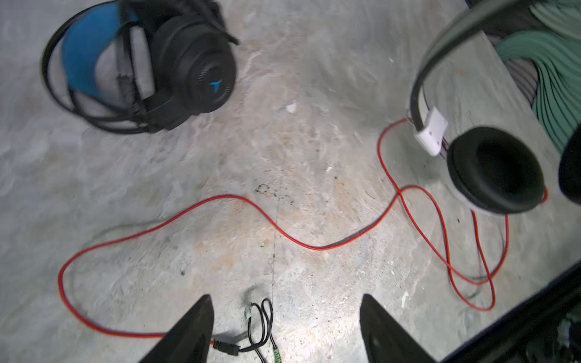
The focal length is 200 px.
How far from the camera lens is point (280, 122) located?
1.061 feet

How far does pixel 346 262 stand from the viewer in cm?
28.8

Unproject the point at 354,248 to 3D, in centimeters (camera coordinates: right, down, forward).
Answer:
(9.9, 8.4, 29.5)

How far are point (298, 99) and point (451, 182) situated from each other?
0.25m

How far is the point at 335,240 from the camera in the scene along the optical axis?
0.29 m

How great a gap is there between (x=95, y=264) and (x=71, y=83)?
0.20 meters

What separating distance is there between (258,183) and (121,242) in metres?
0.17

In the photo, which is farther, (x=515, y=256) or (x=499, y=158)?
(x=515, y=256)

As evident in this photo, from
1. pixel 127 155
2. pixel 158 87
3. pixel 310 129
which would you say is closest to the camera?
pixel 158 87

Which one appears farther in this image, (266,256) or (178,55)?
(266,256)

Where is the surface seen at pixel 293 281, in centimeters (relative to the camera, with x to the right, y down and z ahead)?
(0.9, 11.7, 26.7)

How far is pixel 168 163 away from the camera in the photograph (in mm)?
273

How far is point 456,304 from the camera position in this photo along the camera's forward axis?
12.00 inches

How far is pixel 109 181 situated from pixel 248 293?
0.22 m

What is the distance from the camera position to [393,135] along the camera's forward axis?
0.36 m

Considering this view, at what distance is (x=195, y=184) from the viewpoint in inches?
10.77

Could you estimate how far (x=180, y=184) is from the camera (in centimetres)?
27.0

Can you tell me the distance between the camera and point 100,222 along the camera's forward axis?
0.790 feet

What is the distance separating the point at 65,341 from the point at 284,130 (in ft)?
1.12

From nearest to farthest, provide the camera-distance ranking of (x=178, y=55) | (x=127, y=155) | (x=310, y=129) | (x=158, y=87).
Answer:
(x=178, y=55) → (x=158, y=87) → (x=127, y=155) → (x=310, y=129)

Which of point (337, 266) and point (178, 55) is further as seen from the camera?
point (337, 266)

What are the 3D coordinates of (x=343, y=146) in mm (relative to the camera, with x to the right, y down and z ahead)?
(95, -62, 337)

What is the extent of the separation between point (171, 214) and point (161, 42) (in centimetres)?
18.0
